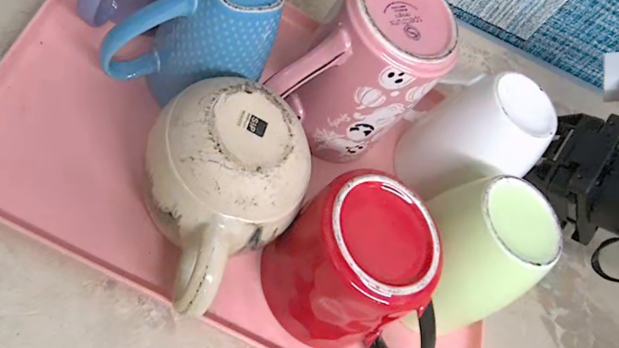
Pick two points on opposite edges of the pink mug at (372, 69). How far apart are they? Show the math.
Physical size ≈ 7.7 cm
Endpoints: (327, 22), (410, 108)
Size in the image = sqrt((410 - 327)^2 + (108 - 22)^2) = 120 px
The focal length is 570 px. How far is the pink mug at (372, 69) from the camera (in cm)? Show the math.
Depth = focal length * physical size / size in the image = 570 * 7.7 / 120 = 36.6 cm
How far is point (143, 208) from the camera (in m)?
0.378
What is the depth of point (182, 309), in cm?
32.1
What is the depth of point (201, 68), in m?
0.368
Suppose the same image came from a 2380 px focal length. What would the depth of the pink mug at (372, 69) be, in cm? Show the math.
Depth = focal length * physical size / size in the image = 2380 * 7.7 / 120 = 152.7 cm
